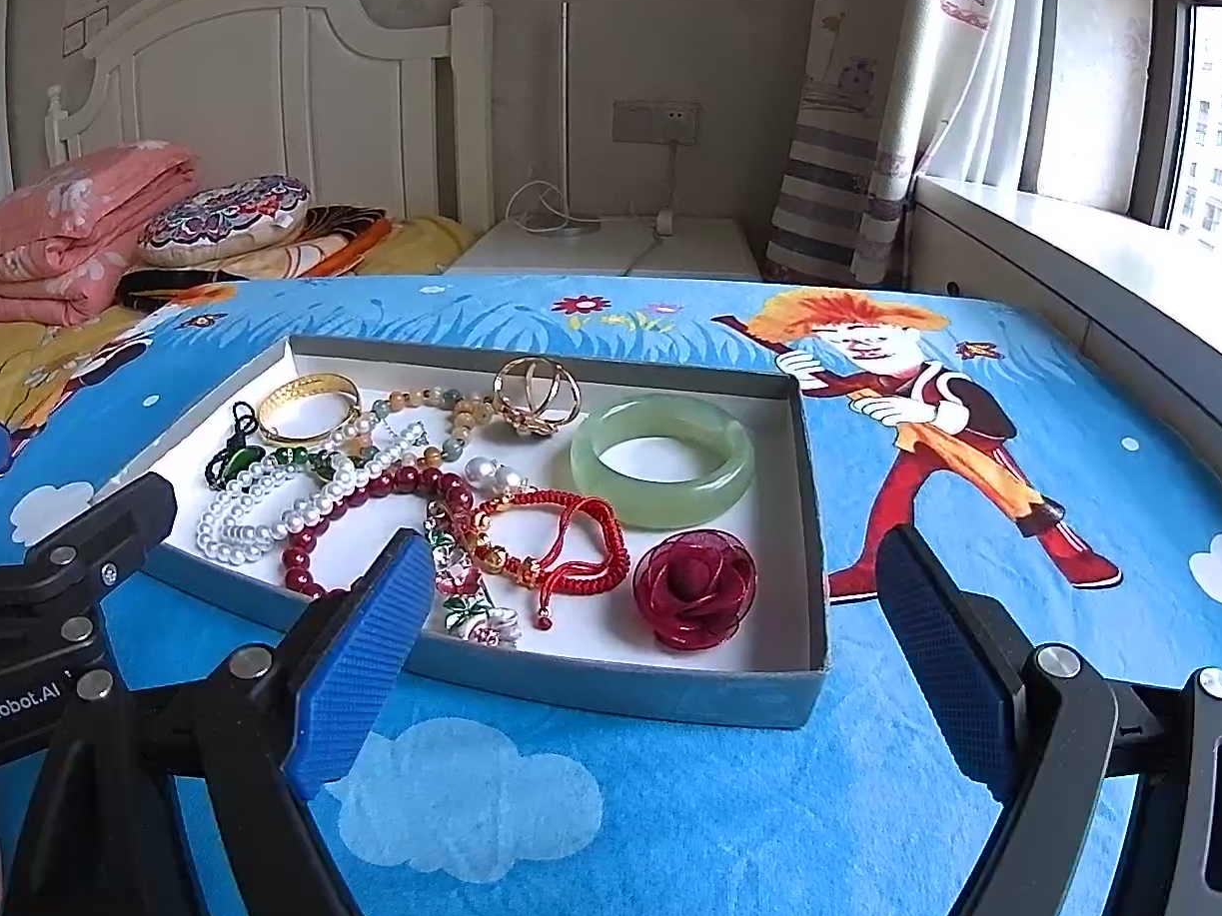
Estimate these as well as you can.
Question: i need to know: does the white headboard at (261, 62) go farther from the camera or closer to the camera when it's moved to the rose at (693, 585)?
Answer: closer

Question: Does the rose have a width above 74mm?
Answer: nope

Question: The white headboard at (261, 62) stays put; to reach it, must the jewelry tray at (777, 508) move farther from the camera or closer to it?
Answer: farther

Question: Taking the jewelry tray at (777, 508) as the fixed target, in which direction, right or left, must the white headboard at (261, 62) travel within the frame?
Answer: right

Question: To reach the rose, does the white headboard at (261, 62) need to go left or right, judging by the image?
Answer: right

Question: in the photo, does the white headboard at (261, 62) have to go down or up to get to the jewelry tray at (777, 508)?
Answer: down

Question: Toward the white headboard at (261, 62), does the rose need to move up or down in the image?
Answer: up

